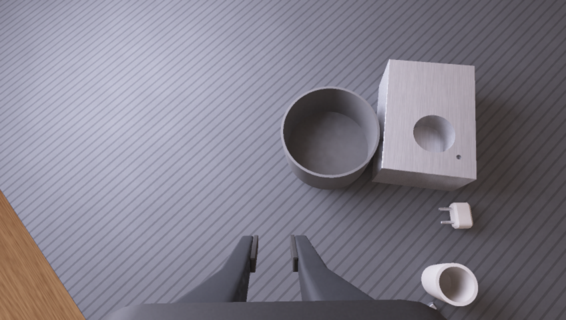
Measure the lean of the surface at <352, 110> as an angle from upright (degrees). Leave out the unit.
0

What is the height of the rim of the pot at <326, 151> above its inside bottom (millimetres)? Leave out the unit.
75

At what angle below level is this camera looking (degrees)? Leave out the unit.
72

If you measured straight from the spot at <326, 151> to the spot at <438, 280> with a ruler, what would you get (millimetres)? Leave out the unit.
233

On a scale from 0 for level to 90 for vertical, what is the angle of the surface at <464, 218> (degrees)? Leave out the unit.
0

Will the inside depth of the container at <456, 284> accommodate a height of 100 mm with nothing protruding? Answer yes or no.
No.

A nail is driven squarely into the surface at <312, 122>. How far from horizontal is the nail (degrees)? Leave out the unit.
90

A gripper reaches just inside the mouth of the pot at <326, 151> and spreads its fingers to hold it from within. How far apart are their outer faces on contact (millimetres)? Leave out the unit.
127

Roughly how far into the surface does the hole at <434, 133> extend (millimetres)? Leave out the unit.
38

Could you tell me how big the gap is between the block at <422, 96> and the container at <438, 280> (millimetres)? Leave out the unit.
105

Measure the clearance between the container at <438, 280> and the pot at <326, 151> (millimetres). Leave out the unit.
152

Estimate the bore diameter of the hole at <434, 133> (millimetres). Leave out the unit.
54

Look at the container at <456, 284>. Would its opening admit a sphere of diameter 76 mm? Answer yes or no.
No.

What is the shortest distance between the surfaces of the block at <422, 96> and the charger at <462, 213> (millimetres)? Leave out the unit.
19

